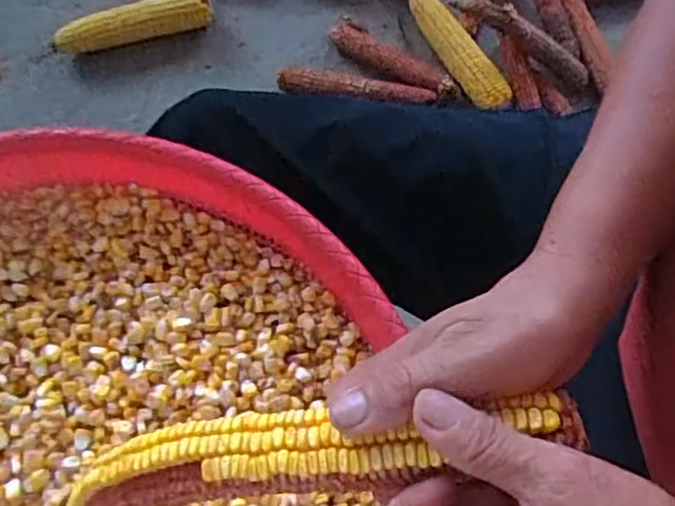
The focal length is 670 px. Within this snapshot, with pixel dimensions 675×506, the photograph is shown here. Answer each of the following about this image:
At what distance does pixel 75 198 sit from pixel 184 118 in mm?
94

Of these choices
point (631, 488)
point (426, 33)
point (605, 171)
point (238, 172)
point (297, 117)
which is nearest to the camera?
point (631, 488)

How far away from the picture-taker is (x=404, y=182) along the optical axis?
0.456 m

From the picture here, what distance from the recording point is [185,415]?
1.333 feet

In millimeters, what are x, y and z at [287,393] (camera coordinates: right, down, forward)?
(-30, 84, 402)

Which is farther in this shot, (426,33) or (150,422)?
(426,33)

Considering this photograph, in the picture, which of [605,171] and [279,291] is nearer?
[605,171]

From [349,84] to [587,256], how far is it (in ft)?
2.137

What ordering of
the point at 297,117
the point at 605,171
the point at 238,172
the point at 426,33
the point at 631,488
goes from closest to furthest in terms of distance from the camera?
the point at 631,488, the point at 605,171, the point at 238,172, the point at 297,117, the point at 426,33

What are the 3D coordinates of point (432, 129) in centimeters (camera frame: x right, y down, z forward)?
(6.7, -8.7, 46.4)

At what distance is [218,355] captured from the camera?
1.347ft

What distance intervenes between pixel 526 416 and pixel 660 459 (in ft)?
0.384

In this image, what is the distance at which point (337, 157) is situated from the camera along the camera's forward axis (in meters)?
0.459

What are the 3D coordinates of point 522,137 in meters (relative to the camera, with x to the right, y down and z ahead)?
(0.130, -0.081, 0.458)

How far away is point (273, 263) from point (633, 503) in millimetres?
260

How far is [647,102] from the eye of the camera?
0.991ft

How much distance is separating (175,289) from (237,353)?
0.060 metres

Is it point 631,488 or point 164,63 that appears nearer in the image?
point 631,488

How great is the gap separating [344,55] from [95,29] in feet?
1.097

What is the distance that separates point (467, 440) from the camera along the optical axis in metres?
0.249

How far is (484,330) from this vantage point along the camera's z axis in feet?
0.878

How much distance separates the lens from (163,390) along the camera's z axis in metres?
0.409

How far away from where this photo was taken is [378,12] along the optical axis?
92.3 cm
